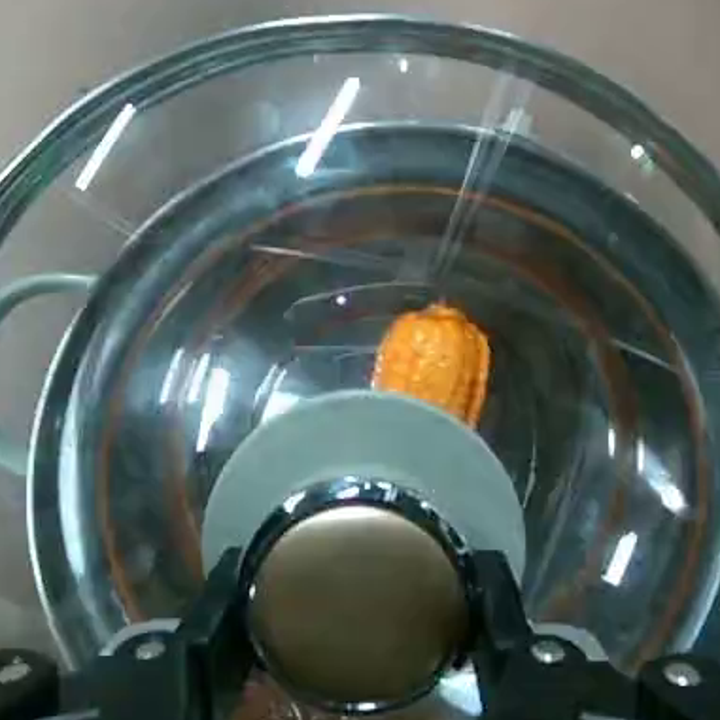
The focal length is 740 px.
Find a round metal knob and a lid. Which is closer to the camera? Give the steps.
Round metal knob: at (360, 601), depth ≈ 12.7 cm
Lid: at (297, 210), depth ≈ 20.4 cm
Depths: 12.7 < 20.4
Closer to the camera: round metal knob
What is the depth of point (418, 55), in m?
0.174
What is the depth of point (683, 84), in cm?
37.5
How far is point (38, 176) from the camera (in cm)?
16.9
